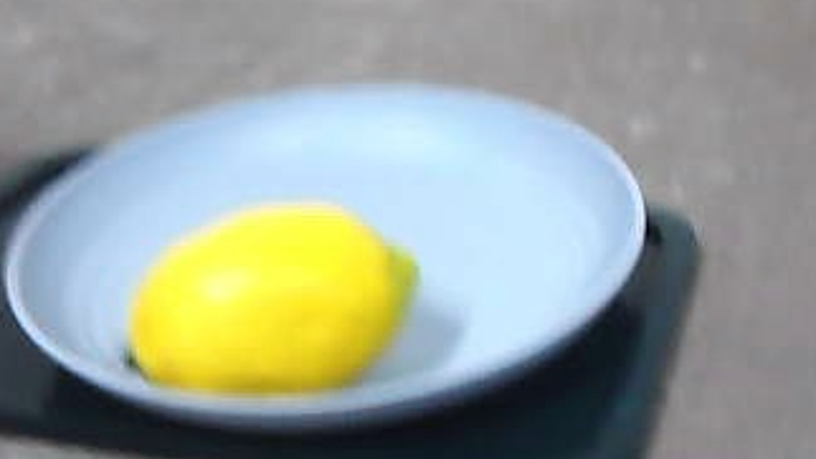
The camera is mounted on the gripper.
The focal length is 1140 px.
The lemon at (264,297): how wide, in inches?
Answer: 3in.
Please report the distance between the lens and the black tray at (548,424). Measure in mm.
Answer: 325mm.
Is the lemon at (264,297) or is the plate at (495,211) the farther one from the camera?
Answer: The plate.
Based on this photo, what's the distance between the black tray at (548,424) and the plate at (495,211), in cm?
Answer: 11cm.
